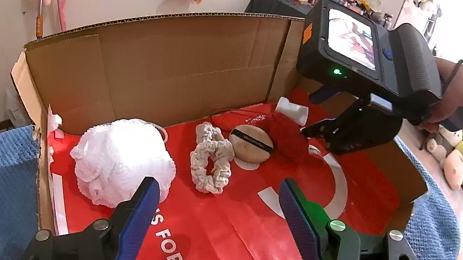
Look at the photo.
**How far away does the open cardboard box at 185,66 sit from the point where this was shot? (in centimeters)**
21.0

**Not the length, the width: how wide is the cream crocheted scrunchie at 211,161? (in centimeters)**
4.0

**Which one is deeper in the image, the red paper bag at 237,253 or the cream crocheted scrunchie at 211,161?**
cream crocheted scrunchie

